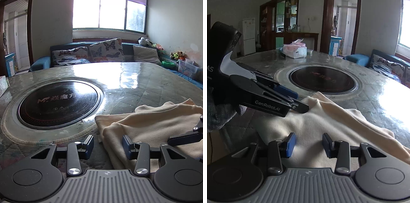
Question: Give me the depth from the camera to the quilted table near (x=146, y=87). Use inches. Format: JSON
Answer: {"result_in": 14.2}

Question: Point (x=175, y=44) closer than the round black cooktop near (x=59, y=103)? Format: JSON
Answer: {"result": false}

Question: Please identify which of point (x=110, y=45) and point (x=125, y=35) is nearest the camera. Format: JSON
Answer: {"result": "point (x=110, y=45)"}

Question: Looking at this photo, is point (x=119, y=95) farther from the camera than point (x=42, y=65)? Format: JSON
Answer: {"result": false}

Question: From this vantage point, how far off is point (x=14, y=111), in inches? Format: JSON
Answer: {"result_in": 9.8}

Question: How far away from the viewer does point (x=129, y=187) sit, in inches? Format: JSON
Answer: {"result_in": 1.7}

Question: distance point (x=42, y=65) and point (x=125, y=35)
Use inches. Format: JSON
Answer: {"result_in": 91.1}

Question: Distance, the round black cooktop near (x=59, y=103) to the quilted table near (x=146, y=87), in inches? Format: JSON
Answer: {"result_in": 10.7}

